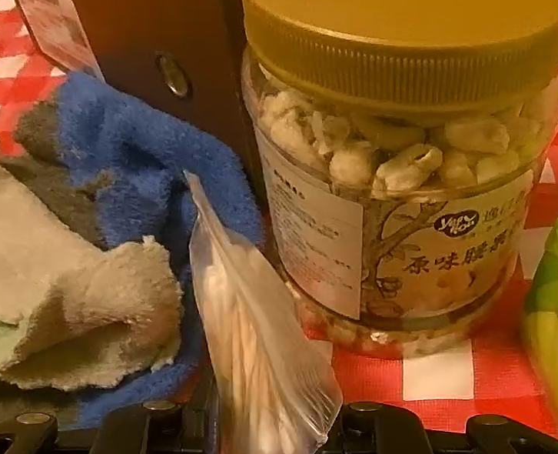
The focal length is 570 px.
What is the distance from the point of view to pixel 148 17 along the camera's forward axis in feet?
0.717

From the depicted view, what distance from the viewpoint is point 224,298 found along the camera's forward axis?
0.136 metres

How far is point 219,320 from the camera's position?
134 mm

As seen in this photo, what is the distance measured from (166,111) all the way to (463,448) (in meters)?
0.217

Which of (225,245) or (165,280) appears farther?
(165,280)

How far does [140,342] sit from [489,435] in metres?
0.144

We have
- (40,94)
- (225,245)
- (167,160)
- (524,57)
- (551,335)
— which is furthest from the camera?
(40,94)

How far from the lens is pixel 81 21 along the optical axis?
27.4 centimetres

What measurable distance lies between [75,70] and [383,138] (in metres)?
0.232

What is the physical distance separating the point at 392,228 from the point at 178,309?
0.301 ft

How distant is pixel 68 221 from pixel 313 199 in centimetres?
14.3

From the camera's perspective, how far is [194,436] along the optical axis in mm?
90

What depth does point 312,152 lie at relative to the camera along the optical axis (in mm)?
153

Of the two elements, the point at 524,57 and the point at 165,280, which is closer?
the point at 524,57

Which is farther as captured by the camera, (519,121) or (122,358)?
(122,358)

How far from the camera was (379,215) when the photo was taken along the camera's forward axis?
0.153 meters

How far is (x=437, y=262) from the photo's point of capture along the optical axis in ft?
0.542

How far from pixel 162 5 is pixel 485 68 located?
0.134 metres

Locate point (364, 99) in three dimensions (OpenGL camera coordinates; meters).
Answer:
(0.020, 0.029, -0.128)

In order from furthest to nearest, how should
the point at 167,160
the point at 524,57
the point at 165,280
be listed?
1. the point at 167,160
2. the point at 165,280
3. the point at 524,57

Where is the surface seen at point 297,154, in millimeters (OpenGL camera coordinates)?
(5, 20, -156)

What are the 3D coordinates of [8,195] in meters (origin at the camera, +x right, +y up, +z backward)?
(-0.122, 0.015, -0.240)

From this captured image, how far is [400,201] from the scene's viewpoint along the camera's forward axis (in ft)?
0.481
